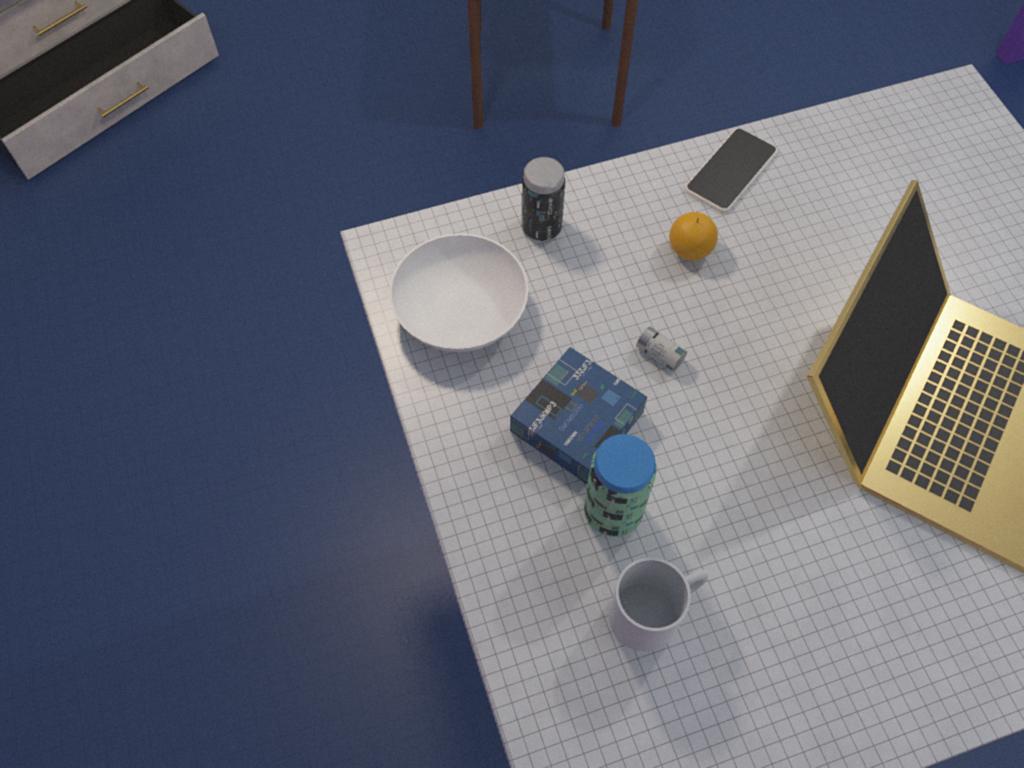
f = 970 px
depth of the box at column 576, row 412
(in meters) Answer in JSON.
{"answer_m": 1.23}
How far back from the lens is the jar at column 543, row 198? (in meters) Answer in JSON.
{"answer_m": 1.32}
Is the surface at column 1004, row 746 more distant from the camera than 4 metres? Answer in JSON.
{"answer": false}
Does the laptop at column 928, row 393 or the surface at column 369, row 579 sit farther from the camera? Answer in JSON.
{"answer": "surface at column 369, row 579"}
The surface at column 623, row 402 — depth? (in meters) Answer in JSON.
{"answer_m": 1.24}
How far does the camera sit from the battery at column 661, row 348? (in meters) Answer in JSON.
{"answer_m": 1.29}
Say the depth of the surface at column 713, row 285. (in meters) Answer in JSON.
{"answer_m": 1.38}
